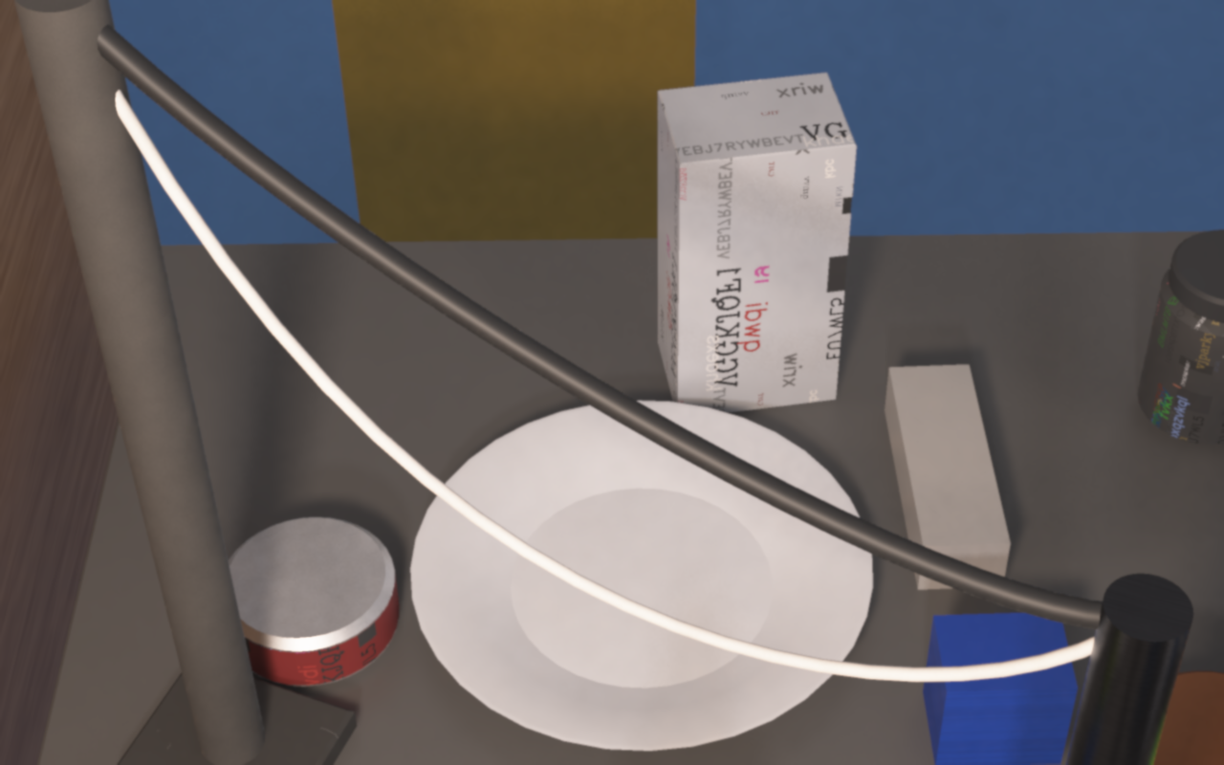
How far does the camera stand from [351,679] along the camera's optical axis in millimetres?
1020

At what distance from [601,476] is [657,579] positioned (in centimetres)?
7.4

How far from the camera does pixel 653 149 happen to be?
2.259m

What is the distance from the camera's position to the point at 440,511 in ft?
3.519

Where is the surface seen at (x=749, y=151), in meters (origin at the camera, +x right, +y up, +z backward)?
(0.067, 0.112, -1.030)

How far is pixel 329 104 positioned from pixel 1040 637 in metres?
2.113

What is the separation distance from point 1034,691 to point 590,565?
0.239m

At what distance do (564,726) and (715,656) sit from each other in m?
0.089

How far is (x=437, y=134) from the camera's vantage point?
2.244 meters

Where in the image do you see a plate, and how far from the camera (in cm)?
(646,557), 106.9 cm

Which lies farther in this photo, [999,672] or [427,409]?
[427,409]

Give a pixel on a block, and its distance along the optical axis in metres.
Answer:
[945,467], 1.072 metres

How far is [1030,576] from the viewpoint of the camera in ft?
3.481

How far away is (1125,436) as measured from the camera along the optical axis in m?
1.131

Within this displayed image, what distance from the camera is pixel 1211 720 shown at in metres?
0.952

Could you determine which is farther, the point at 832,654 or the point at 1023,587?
the point at 832,654

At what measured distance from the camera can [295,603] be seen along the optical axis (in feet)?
3.312

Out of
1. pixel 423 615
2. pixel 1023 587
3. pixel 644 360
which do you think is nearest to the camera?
pixel 1023 587

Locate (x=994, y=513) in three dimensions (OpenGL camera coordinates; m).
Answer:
(0.189, -0.065, -1.048)
